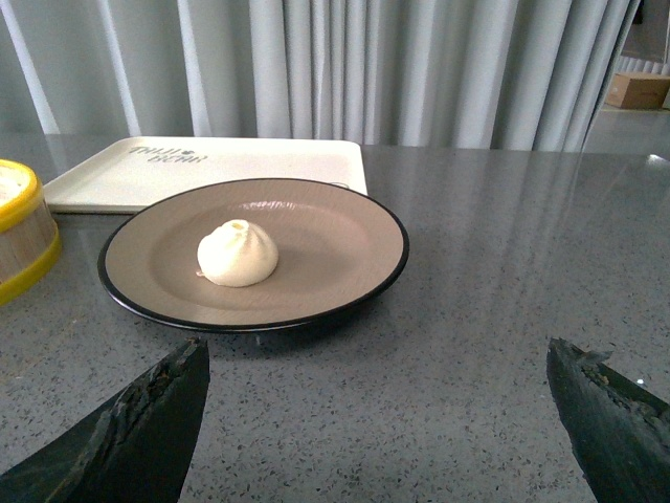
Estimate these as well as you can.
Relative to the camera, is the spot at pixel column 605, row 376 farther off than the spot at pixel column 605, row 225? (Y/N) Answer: N
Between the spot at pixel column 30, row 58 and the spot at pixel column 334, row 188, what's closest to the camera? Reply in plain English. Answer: Should be the spot at pixel column 334, row 188.
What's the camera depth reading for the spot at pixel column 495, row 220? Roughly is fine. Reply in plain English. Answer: It's roughly 464 millimeters from the lens.
